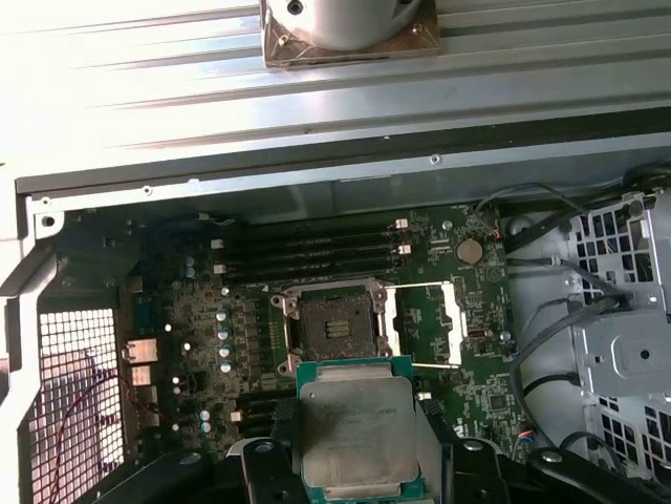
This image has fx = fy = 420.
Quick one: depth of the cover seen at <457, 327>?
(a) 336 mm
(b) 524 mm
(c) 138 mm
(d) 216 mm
a
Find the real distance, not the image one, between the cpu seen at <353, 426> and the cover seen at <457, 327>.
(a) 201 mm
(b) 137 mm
a
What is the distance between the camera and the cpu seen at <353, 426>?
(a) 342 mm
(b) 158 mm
b
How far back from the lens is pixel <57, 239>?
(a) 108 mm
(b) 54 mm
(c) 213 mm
c
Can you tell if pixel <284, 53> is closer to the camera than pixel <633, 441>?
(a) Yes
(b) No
b
